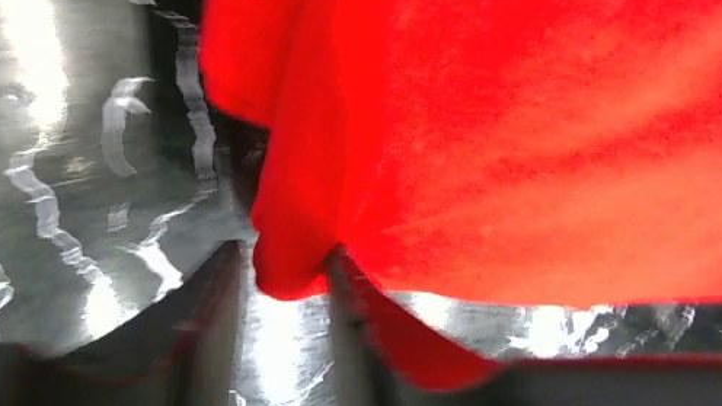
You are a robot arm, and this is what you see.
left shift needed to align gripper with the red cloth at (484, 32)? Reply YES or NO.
NO.

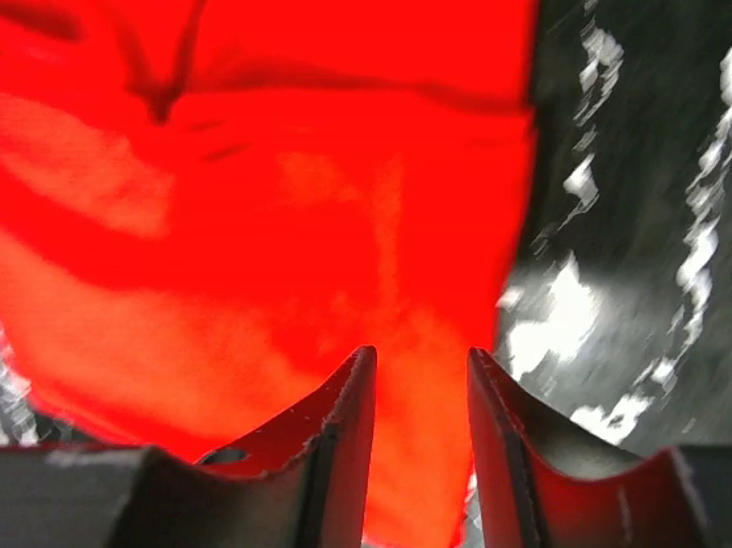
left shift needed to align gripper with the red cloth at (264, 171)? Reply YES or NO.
YES.

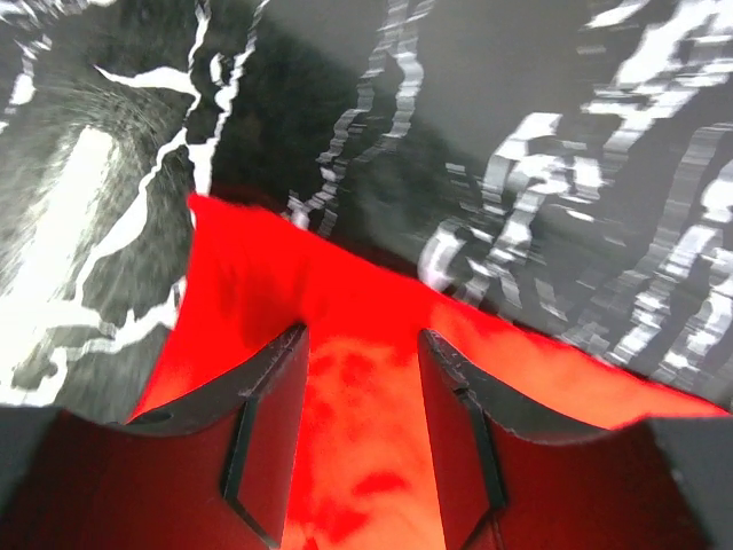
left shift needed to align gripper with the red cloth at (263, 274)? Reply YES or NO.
YES.

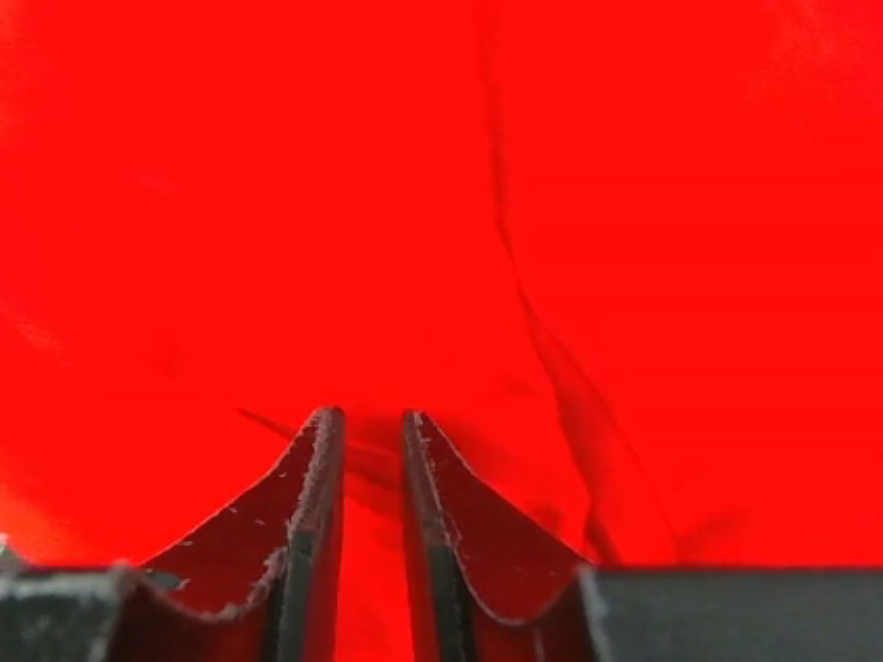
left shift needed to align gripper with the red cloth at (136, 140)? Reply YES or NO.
YES.

